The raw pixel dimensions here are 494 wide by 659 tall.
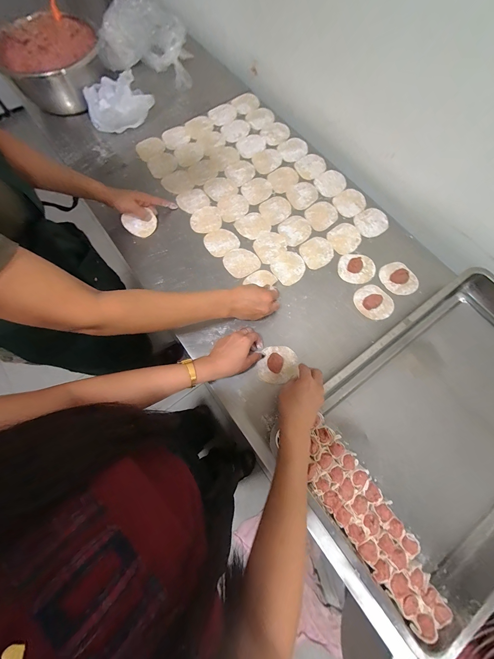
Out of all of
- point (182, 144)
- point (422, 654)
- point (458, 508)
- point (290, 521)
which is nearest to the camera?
point (290, 521)

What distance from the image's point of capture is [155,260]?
0.616 metres

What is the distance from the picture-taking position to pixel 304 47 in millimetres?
758

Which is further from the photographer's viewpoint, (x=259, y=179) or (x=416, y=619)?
(x=259, y=179)

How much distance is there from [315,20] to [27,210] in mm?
929

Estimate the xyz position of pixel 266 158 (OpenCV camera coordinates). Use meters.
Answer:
(0.052, -0.465, 0.709)

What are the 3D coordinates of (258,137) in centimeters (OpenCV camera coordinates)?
(3.2, -53.7, 72.9)

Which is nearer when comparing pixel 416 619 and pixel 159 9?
pixel 416 619

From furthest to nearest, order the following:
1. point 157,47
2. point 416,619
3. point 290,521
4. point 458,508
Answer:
point 157,47 > point 458,508 > point 416,619 > point 290,521

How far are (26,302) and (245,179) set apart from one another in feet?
1.915

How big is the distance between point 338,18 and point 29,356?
116.2 cm

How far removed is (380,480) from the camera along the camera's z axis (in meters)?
0.498

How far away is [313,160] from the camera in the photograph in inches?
27.53

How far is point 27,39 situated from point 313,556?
1.864 meters

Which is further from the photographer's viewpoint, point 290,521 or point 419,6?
point 419,6

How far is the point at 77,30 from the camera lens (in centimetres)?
68.8

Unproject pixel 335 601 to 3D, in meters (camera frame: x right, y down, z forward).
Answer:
(0.342, 1.052, 1.008)

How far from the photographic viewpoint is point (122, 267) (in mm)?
919

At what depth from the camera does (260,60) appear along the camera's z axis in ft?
2.550

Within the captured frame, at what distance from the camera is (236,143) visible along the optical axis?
2.366ft

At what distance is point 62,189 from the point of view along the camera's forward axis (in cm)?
57.2

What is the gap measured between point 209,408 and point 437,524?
3.037 feet

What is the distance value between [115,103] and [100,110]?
4.8 centimetres
